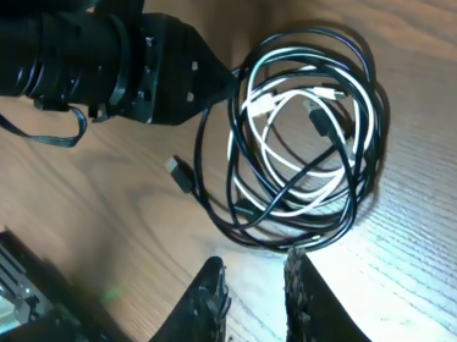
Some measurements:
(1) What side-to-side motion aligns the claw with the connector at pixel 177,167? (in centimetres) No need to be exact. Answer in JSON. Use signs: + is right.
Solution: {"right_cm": -7}
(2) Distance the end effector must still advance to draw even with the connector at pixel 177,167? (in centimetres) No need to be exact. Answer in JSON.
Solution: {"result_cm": 27}
